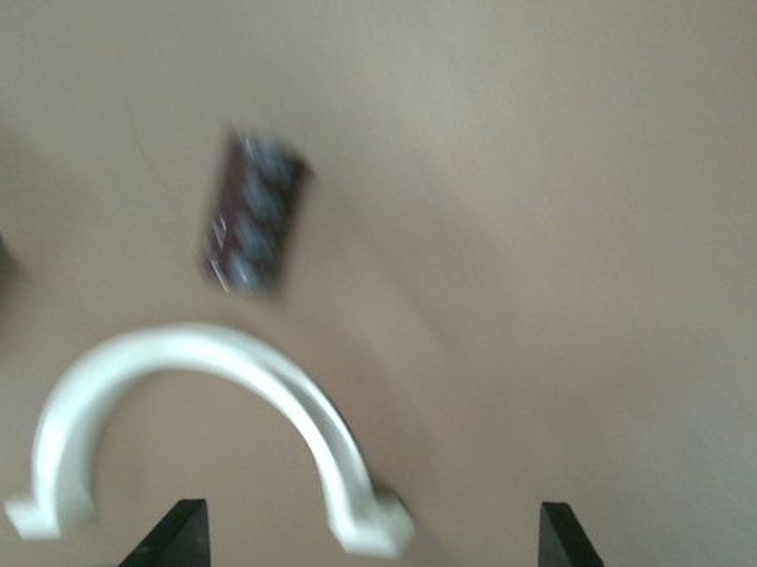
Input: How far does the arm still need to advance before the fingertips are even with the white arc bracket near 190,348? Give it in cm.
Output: It's 9.8 cm.
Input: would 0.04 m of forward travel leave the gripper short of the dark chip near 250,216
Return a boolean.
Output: True
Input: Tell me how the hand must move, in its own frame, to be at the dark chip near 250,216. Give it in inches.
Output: The gripper should go 2.1 in to the left, 3.9 in up and 2.8 in forward.
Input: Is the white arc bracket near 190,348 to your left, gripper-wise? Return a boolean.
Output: True
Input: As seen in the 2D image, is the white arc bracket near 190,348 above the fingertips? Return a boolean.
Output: True.
